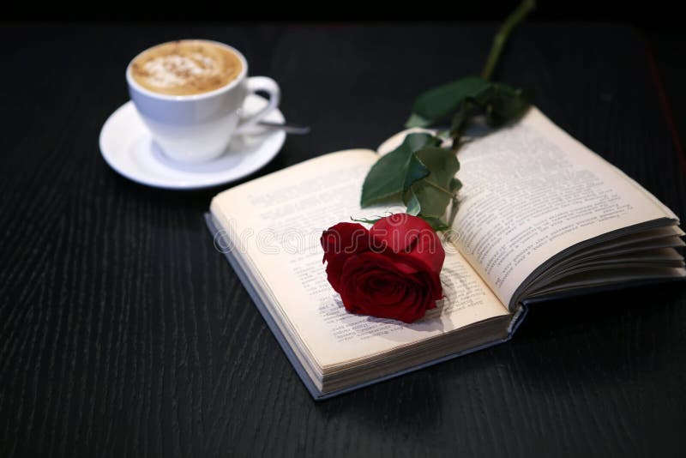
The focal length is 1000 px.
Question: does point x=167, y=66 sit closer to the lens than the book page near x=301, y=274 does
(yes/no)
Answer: No

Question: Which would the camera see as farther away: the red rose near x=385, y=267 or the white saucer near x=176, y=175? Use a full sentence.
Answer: Checking the red rose near x=385, y=267 against the white saucer near x=176, y=175, the farther from the camera turns out to be the white saucer.

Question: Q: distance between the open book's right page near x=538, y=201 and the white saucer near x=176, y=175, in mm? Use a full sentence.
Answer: A string stretched from the open book's right page near x=538, y=201 to the white saucer near x=176, y=175 would measure 289 mm.

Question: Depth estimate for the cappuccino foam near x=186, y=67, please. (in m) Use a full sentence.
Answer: The estimated depth of the cappuccino foam near x=186, y=67 from the camera is 0.792 m.

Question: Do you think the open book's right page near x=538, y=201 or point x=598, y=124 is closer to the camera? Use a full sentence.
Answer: Checking the open book's right page near x=538, y=201 against point x=598, y=124, the one with less depth is the open book's right page near x=538, y=201.

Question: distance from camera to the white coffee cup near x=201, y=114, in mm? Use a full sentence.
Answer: The depth of the white coffee cup near x=201, y=114 is 775 mm.

